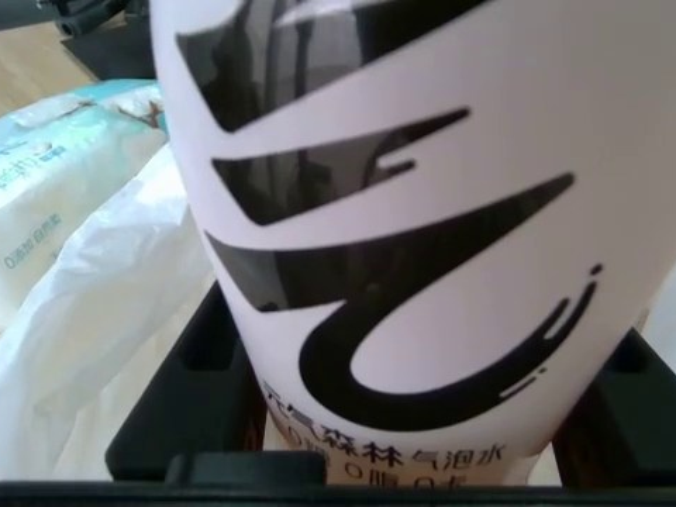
The camera is separated from pixel (x=165, y=323) by 191 millimeters.
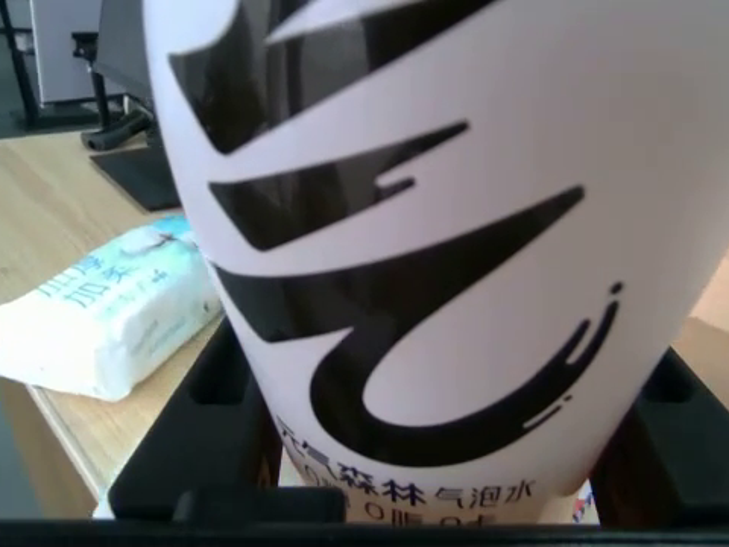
The camera is separated from pixel (x=532, y=347) by 56 millimeters.
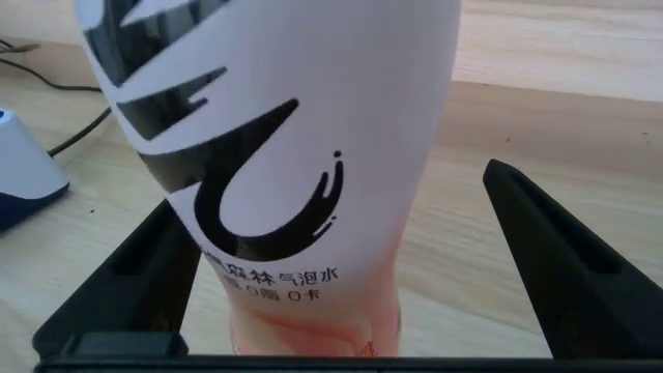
The camera is separated from pixel (x=114, y=145) by 375 millimeters.
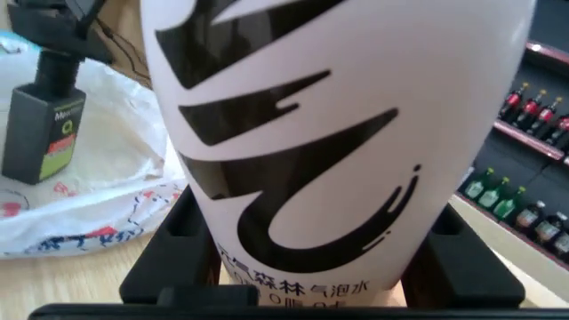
The camera is separated from pixel (x=374, y=32) by 40 millimeters.
